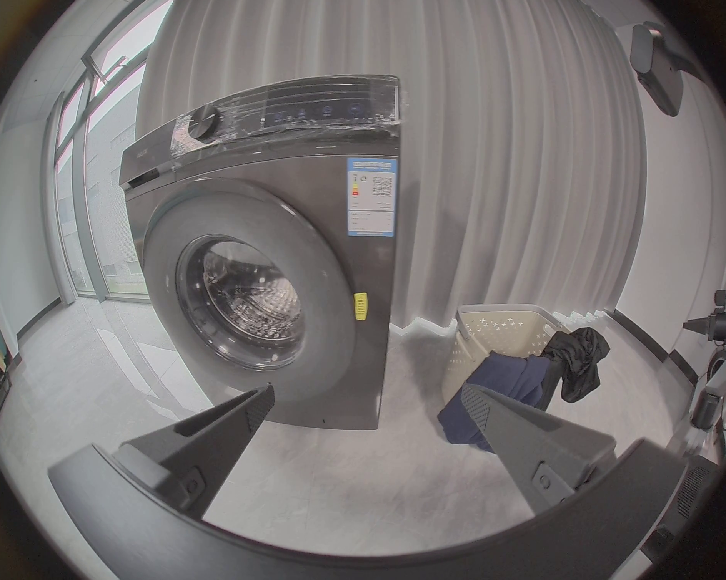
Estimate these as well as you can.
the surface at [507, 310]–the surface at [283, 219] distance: 72 cm
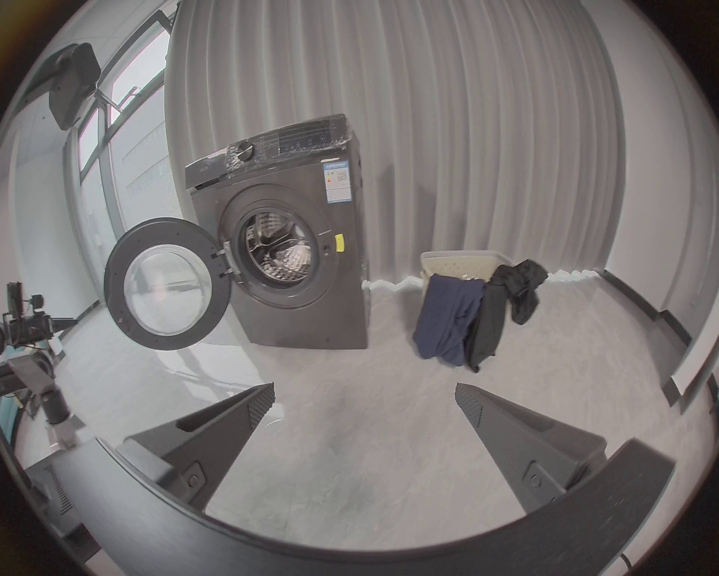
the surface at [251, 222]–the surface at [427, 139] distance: 94 cm
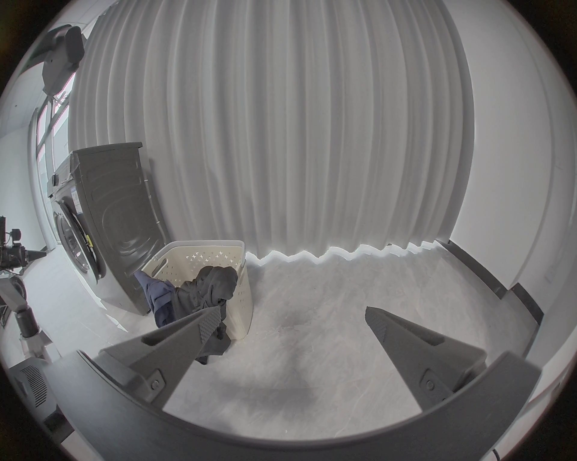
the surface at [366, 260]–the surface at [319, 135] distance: 85 cm
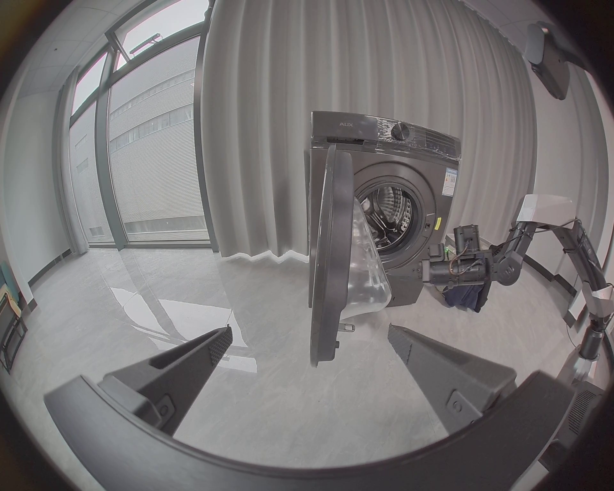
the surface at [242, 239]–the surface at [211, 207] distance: 33 cm
